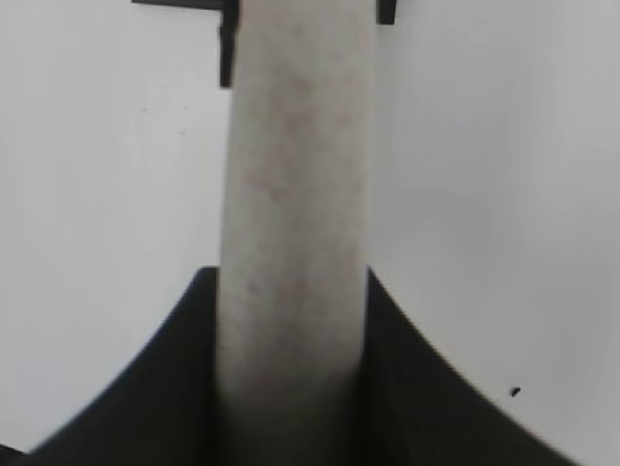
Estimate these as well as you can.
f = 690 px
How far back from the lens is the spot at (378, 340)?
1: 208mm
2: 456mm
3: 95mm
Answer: 3
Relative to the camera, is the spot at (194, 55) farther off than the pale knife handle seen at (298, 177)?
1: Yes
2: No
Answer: 1
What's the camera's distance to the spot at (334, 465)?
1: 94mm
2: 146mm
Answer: 1
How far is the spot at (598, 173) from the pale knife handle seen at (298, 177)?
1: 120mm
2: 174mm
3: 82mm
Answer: 2
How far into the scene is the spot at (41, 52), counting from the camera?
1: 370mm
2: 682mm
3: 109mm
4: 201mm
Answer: 4
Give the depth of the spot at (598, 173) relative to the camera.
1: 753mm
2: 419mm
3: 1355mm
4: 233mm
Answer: 4
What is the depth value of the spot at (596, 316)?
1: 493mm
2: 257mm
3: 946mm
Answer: 2
